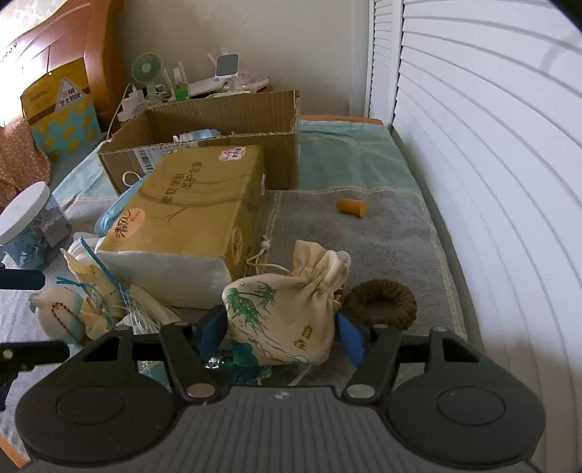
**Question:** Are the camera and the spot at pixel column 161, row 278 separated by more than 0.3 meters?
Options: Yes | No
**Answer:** No

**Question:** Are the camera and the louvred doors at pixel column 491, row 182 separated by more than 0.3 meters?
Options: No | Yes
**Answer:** No

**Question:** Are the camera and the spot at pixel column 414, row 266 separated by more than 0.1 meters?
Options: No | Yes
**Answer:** Yes

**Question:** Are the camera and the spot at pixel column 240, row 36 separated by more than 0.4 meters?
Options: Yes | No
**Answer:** Yes

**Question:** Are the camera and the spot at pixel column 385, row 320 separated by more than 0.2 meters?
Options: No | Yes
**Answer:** No

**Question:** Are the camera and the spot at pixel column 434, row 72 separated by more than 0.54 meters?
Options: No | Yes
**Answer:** No

